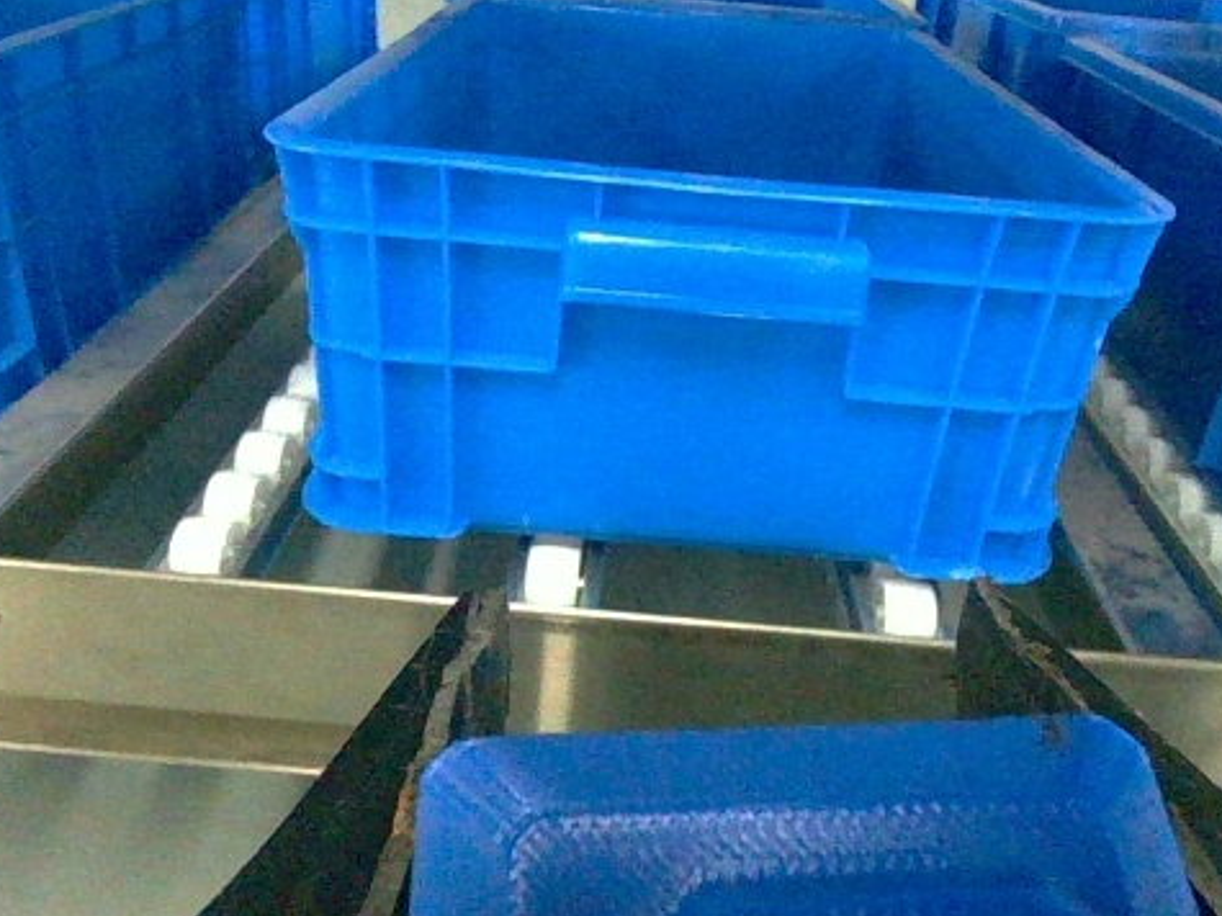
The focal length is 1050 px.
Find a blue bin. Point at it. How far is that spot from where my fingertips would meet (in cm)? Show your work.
Where the fingertips would meet: pixel (733, 643), depth ≈ 10.0 cm
Blue bin: pixel (652, 284), depth ≈ 35.0 cm
Ahead = object depth - fingertip depth = 35.0 - 10.0 = 25.0 cm
Right of the fingertips ≈ -0.6 cm
Down from the fingertips ≈ -6.4 cm
Total distance = √(ahead² + right² + down²) = √(25.0² + (-0.6)² + (-6.4)²) = 25.8 cm
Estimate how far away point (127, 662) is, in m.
0.382
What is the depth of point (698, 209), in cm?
34.5
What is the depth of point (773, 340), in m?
0.372
